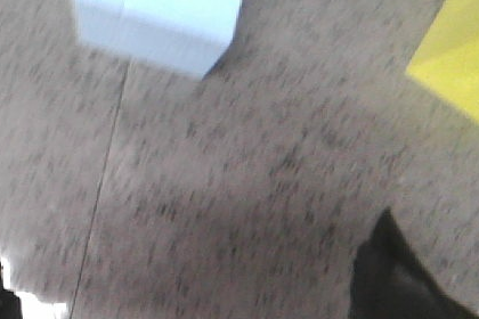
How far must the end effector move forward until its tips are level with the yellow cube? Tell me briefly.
Approximately 0.130 m.
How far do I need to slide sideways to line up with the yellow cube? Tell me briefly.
0.120 m right.
